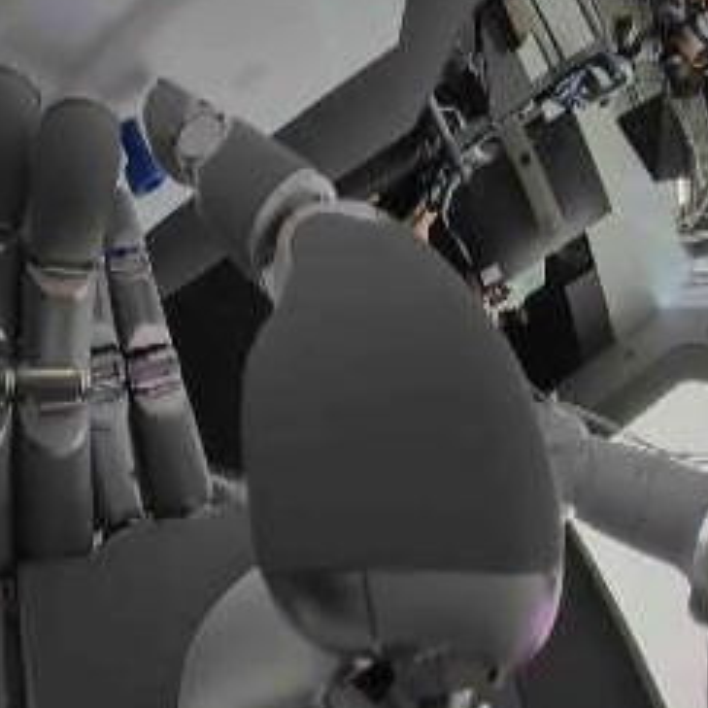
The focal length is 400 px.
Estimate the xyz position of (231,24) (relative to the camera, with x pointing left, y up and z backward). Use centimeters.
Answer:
(3.3, 8.2, -10.0)

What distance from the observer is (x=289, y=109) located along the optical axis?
204mm

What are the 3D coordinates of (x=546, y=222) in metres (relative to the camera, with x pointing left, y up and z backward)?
(-0.588, 0.284, -1.119)

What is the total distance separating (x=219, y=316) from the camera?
1.76m

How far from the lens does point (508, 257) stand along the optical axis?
1.25m

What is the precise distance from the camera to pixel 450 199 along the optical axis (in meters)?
1.27

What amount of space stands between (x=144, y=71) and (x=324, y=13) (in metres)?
0.08

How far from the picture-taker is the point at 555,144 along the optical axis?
111.4 cm

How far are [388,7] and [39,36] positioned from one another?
15.7 cm

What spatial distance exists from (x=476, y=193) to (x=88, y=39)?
51.37 inches

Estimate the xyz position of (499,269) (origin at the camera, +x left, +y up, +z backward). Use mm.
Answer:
(-492, 207, -1294)

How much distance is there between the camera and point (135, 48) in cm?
7.9

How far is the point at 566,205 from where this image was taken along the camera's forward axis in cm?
113.4

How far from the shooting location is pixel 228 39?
10.6 centimetres

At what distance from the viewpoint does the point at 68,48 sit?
63 mm

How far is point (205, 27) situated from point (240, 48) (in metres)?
0.02
